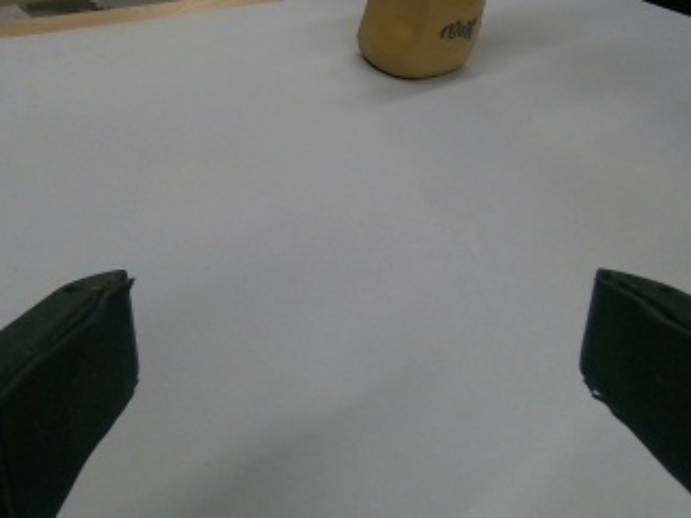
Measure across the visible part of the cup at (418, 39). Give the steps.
Physical size ≈ 7.8 cm
Endpoints: (359, 39), (473, 39)
Apparent size = 473 − 359 = 114 px
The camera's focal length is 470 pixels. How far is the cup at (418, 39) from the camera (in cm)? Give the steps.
Depth = focal length × physical size / apparent size = 470 × 7.8 / 114 = 32.2 cm
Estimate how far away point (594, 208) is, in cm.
23.6
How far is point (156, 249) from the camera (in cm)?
19.1
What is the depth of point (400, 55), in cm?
31.1
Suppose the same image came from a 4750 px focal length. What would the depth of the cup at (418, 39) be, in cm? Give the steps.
Depth = focal length × physical size / apparent size = 4750 × 7.8 / 114 = 325.0 cm
